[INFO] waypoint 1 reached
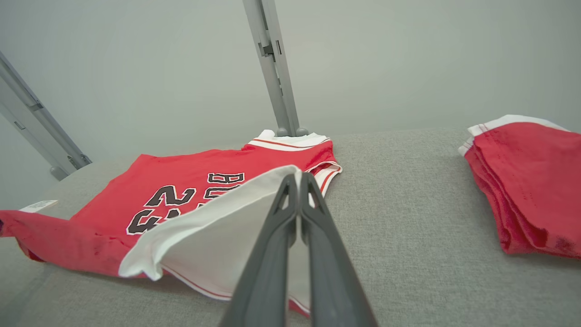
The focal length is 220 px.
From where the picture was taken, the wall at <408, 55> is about 21.4 inches away.
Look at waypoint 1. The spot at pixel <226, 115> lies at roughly 30.4 inches from the camera.
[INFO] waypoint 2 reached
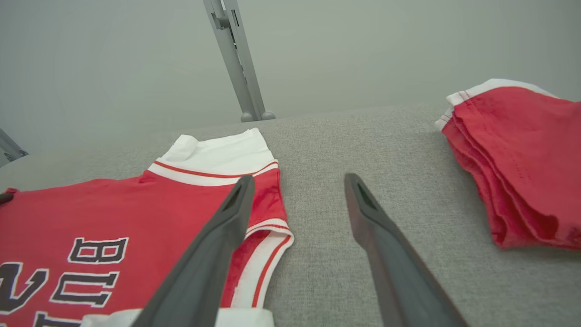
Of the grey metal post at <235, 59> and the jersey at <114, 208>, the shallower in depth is the jersey.
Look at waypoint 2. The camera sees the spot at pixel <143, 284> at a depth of 6.5 inches.
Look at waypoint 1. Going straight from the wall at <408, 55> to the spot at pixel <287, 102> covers 13.5 inches.
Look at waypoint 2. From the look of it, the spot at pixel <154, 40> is 22.8 inches from the camera.
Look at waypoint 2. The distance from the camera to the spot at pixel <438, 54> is 20.4 inches.
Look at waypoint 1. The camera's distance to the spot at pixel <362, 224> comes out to 9.4 inches.
